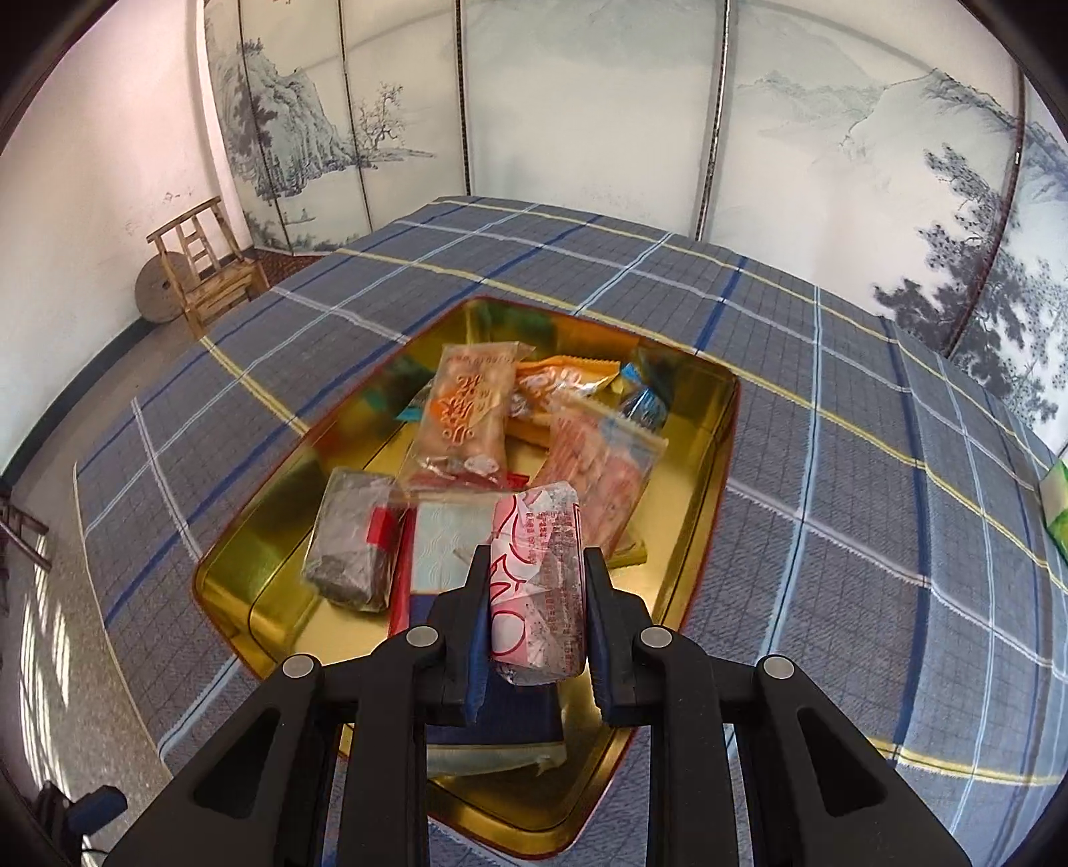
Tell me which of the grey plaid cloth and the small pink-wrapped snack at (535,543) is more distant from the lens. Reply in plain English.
The grey plaid cloth sits farther back.
